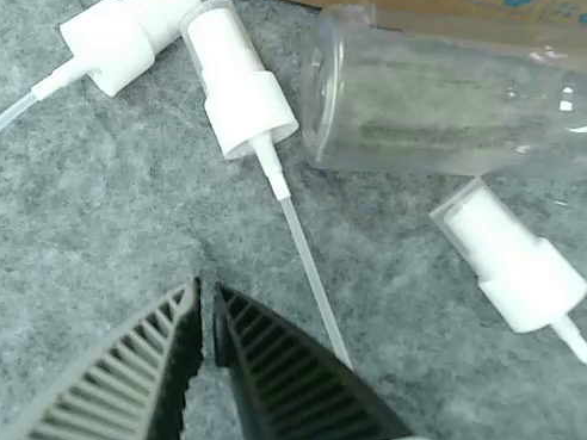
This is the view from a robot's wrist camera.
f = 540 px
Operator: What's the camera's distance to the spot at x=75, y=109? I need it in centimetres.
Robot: about 15.6 centimetres
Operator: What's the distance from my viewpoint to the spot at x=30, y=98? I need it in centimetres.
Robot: about 15.5 centimetres
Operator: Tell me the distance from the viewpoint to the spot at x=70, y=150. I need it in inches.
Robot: about 6.1 inches
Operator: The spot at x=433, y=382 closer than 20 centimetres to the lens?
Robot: yes
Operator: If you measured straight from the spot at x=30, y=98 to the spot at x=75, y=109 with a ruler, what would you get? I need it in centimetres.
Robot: about 1.3 centimetres
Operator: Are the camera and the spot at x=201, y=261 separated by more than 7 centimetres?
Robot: yes
